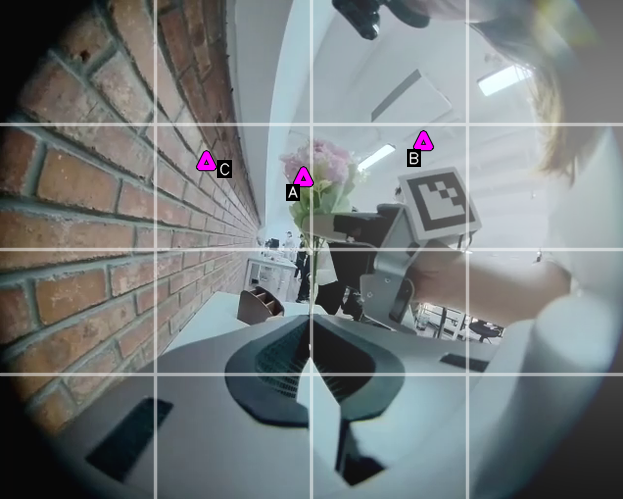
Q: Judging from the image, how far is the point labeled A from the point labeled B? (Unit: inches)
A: 128.3 inches
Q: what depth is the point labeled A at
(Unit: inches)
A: 6.8 inches
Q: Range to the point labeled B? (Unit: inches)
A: 75.2 inches
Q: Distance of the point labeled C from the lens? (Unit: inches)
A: 12.3 inches
